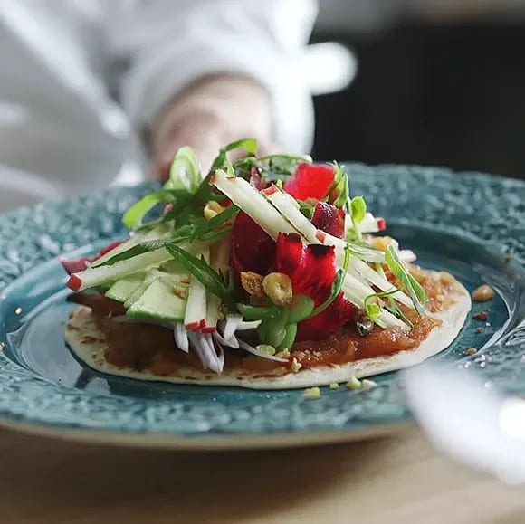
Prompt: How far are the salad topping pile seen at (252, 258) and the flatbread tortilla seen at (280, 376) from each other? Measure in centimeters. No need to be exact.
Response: Best guess: 4 cm.

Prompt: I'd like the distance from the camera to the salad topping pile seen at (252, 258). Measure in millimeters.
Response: I'd estimate 506 mm.

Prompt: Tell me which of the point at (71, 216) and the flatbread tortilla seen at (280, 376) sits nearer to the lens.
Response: The flatbread tortilla seen at (280, 376) is in front.

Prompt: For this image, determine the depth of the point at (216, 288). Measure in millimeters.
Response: Somewhere near 507 mm.

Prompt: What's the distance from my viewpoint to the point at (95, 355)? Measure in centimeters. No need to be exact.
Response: 52 cm.

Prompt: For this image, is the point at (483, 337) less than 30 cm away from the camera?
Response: No.

